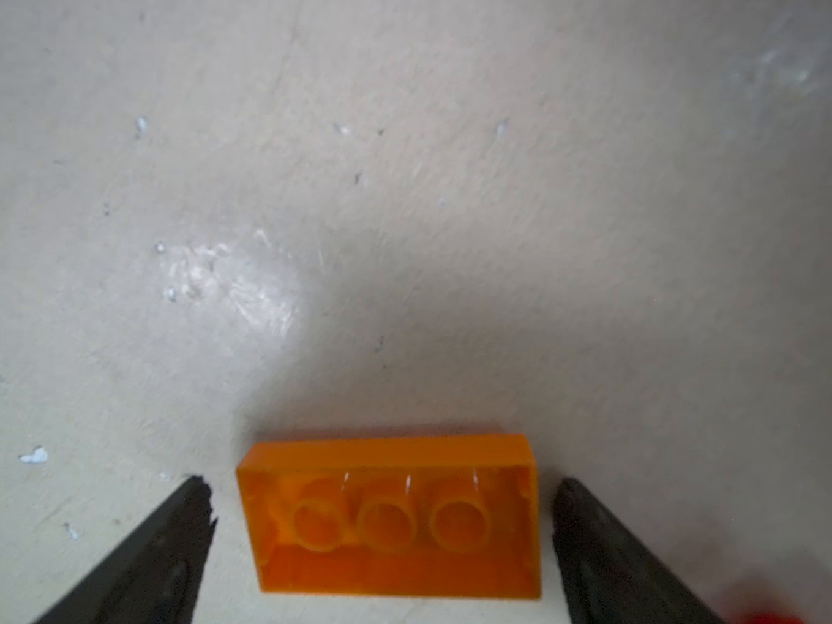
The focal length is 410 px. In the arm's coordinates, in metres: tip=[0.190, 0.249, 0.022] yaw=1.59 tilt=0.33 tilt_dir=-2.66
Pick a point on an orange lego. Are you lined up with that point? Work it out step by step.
Orange lego: at (370, 515)
Where the gripper would land: (377, 513)
Error right in the picture ≈ -0.001 m
Error up in the picture ≈ 0.001 m
Picture right, in the arm's axes = (cos(yaw), sin(yaw)) = (cos(1.59), sin(1.59)) = (-0.019, 1.000)
Picture up, in the arm's axes = (-sin(yaw), cos(yaw)) = (-1.000, -0.019)
Move = error right * picture right + error up * picture up = -0.001 * (-0.019, 1.000) + 0.001 * (-1.000, -0.019) = (-0.001, -0.001) m
Target = tip + move = (0.190, 0.249) + (-0.001, -0.001) = (0.189, 0.248) m
Distance to move = sqrt((-0.001)^2 + (-0.001)^2) = 0.001 m
Lined up (within 0.02 m)? 0.001 < 0.02, so yes
